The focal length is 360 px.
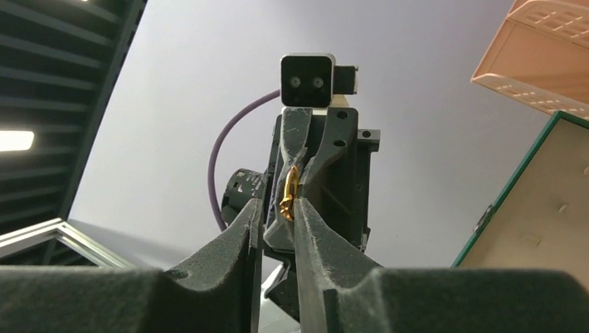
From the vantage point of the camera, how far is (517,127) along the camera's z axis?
25.02 inches

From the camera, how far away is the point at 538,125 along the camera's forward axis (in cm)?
62.8

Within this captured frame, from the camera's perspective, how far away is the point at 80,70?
101.65 inches

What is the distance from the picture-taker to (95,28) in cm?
252.3

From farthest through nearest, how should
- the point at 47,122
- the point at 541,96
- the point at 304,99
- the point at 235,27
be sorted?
the point at 47,122, the point at 235,27, the point at 541,96, the point at 304,99

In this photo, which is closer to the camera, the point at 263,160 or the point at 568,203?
the point at 568,203

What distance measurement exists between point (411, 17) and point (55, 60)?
2594 millimetres

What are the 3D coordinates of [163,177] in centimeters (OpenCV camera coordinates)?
(-29.7, 2.5, 80.6)

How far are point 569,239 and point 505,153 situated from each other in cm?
35.1

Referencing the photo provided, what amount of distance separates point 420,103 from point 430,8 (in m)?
0.166

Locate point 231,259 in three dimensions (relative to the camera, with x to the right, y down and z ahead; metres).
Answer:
(-0.015, 0.022, 0.083)

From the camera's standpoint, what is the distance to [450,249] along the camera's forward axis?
688 millimetres

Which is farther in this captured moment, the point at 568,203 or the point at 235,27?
the point at 235,27

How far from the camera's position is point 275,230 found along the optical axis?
0.655 ft

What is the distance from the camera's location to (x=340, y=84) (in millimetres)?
289

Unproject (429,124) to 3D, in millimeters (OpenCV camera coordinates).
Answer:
(246, -77, 669)

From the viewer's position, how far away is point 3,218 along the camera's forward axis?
254.7cm

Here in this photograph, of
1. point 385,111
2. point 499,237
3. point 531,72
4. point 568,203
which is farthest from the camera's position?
point 385,111

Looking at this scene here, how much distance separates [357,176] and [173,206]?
2.099 feet

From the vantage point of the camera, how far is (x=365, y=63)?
68.1 centimetres

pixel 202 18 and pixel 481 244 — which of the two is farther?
pixel 202 18

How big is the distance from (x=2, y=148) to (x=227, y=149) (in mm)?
2399

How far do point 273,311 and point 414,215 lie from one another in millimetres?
411
